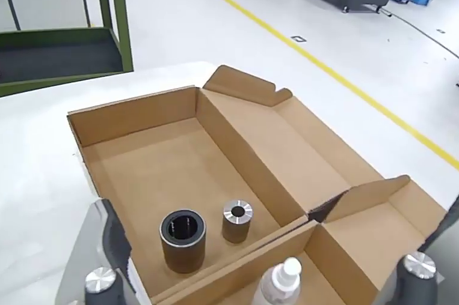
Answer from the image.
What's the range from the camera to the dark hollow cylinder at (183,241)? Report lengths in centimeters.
31.7
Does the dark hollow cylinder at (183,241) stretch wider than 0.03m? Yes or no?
Yes.
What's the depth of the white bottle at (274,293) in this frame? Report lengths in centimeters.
26.7
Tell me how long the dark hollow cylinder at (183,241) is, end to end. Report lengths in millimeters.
81
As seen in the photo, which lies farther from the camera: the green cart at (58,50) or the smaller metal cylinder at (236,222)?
green cart
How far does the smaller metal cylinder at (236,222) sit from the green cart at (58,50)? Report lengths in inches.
40.5
